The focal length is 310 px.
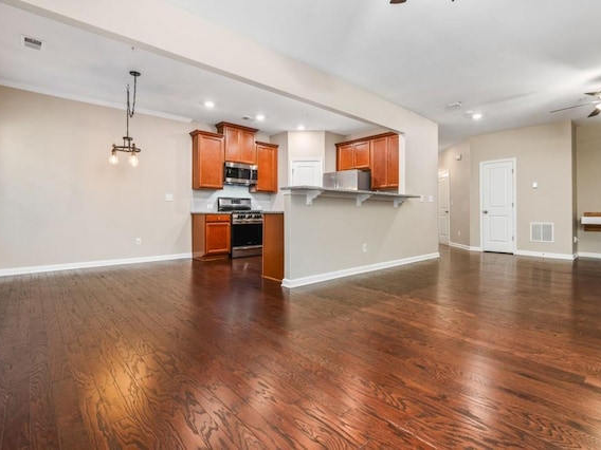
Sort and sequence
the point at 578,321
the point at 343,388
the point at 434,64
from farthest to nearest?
the point at 434,64, the point at 578,321, the point at 343,388

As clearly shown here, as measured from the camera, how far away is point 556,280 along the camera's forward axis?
4.07 meters

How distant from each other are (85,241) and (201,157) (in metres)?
2.38

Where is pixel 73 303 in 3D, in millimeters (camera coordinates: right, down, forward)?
(-2229, 776, 3154)

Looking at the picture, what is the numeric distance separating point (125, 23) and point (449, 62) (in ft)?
11.2

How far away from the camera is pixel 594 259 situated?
5.89 meters

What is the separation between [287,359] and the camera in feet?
6.33

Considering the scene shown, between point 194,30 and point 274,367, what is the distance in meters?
2.88

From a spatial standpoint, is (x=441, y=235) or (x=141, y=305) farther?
(x=441, y=235)

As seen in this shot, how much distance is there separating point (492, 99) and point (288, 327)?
4815 millimetres

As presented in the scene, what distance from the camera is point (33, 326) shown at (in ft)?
8.30

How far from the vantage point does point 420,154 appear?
18.8 ft

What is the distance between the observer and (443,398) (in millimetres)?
1496

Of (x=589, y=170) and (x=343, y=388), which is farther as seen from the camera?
(x=589, y=170)

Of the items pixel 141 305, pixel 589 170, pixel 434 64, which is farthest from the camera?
pixel 589 170

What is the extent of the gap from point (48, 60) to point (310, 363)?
4625 millimetres

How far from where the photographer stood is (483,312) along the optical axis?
2.79m

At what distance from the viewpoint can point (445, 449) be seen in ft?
3.83

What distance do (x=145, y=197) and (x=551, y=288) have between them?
20.4ft

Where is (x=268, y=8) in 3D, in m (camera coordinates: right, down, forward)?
(-0.28, -1.92, 2.80)

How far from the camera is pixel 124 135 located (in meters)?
5.44

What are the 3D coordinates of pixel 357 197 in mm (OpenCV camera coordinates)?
(831, -409, 4557)

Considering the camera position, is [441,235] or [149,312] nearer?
[149,312]
